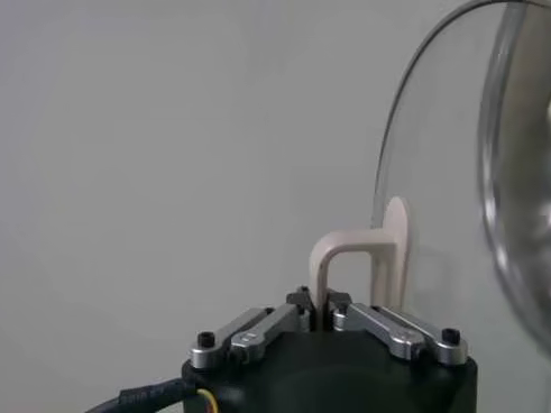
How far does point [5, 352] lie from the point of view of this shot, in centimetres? Point [5, 352] appears at a camera distance of 64.5 centimetres.
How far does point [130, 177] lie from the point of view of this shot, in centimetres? Point [130, 177] appears at a camera distance of 56.7 centimetres.
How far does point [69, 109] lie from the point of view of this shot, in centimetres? Point [69, 109] appears at a camera distance of 56.6 centimetres.
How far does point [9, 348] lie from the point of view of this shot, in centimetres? Point [9, 348] appears at a camera distance of 64.3 centimetres.
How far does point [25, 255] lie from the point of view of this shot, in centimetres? Point [25, 255] appears at a camera distance of 61.3 centimetres.
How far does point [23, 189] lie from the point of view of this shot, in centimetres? Point [23, 189] appears at a camera distance of 59.6 centimetres.
